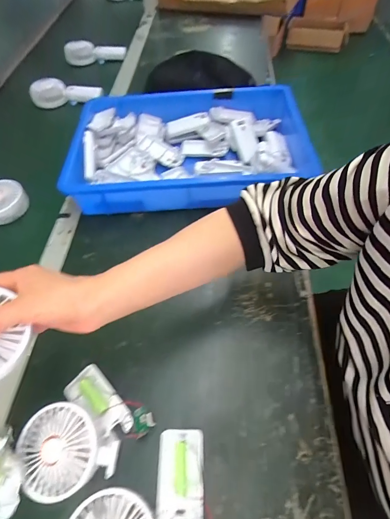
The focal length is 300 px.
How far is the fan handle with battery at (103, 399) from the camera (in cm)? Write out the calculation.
Opposite edges: (76, 376), (128, 432)
Actual size ~ 9.3 cm
Size in pixels = sqrt((128 - 76)**2 + (432 - 376)**2) = 76 px
Distance = focal length * actual size / size in pixels = 300 * 9.3 / 76 = 36.7 cm
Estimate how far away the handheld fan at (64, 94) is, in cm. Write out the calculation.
Opposite edges: (28, 93), (103, 93)
Actual size ~ 20.0 cm
Size in pixels = 103 - 28 = 75 px
Distance = focal length * actual size / size in pixels = 300 * 20.0 / 75 = 80.0 cm
